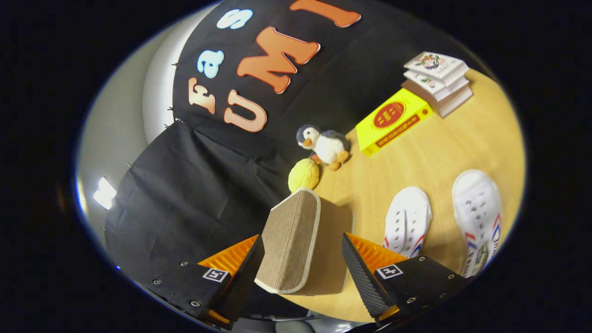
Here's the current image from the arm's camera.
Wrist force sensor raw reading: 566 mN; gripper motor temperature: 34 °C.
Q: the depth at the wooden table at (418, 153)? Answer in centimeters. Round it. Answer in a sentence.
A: It's roughly 29 cm from the lens.
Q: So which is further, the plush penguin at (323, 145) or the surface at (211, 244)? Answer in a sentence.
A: My answer is the surface at (211, 244).
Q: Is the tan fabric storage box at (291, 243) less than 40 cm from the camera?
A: Yes.
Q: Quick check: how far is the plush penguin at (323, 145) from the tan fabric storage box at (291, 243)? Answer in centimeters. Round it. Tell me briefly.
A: About 42 cm, straight-line.
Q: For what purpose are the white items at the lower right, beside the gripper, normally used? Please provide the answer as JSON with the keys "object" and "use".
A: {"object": "shoes", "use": "worn on the feet for walking and protection"}
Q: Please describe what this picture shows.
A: A fisheye view shows a two-fingered gripper above a wooden surface holding a tan fabric item, a plush penguin, a yellow ball-like object, a yellow box, white shoes and stacked white boxes, with large letters on a black cloth behind them.
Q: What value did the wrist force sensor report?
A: 566 mN
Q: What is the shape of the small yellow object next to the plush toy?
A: Roughly round
